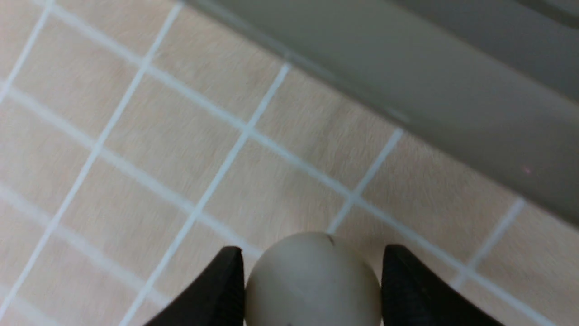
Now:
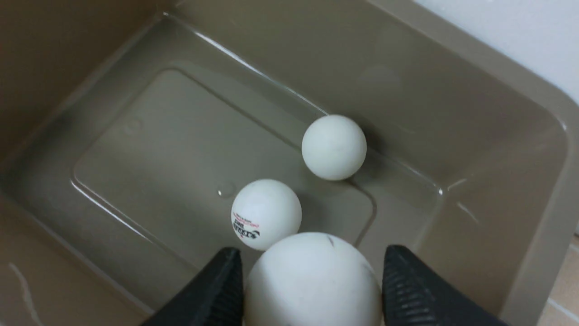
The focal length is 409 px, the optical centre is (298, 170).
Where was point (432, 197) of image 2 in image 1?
out of view
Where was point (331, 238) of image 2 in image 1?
moved
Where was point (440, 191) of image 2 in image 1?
out of view
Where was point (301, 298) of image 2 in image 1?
moved
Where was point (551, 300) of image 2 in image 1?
out of view
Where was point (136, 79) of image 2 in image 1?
out of view
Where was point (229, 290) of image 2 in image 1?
on the gripper
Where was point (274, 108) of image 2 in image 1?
out of view
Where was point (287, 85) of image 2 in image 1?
out of view
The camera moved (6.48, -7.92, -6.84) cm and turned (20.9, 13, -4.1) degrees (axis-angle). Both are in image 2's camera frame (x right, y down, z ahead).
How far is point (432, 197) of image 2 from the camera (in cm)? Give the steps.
In image 1: out of view, so can't triangulate
Depth by eye ≈ 26.2 cm
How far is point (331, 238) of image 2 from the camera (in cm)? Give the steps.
In image 1: it moved, so can't triangulate
Depth by eye ≈ 12.1 cm
